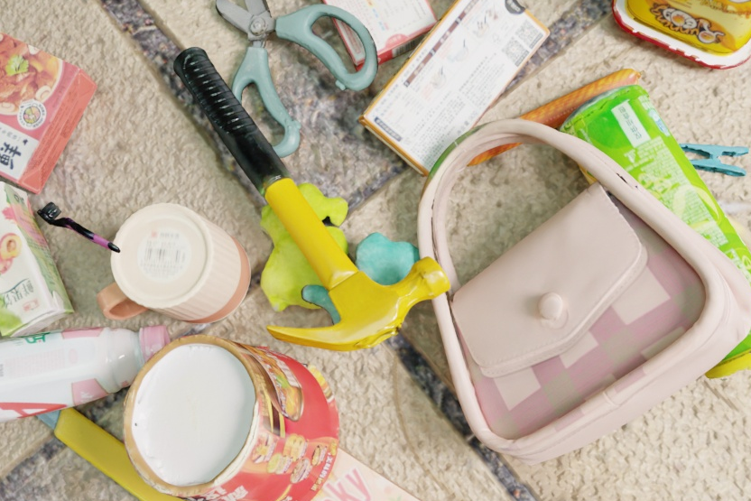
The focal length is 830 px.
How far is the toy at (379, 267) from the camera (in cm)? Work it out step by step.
Opposite edges: (322, 308), (406, 242)
Real size parallel to the image plane ≈ 8.4 cm
Apparent size = √((406 − 322)² + (308 − 242)²) = 107 px
Depth = focal length × real size / apparent size = 830 × 8.4 / 107 = 65.2 cm
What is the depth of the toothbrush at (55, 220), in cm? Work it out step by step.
Opposite edges: (46, 203), (118, 253)
Real size parallel to the image plane ≈ 6.9 cm
Apparent size = √((118 − 46)² + (253 − 203)²) = 88 px
Depth = focal length × real size / apparent size = 830 × 6.9 / 88 = 65.1 cm
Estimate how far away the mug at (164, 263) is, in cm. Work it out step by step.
Opposite edges: (98, 293), (246, 293)
Real size parallel to the image plane ≈ 11.6 cm
Apparent size = 246 − 98 = 148 px
Depth = focal length × real size / apparent size = 830 × 11.6 / 148 = 65.1 cm
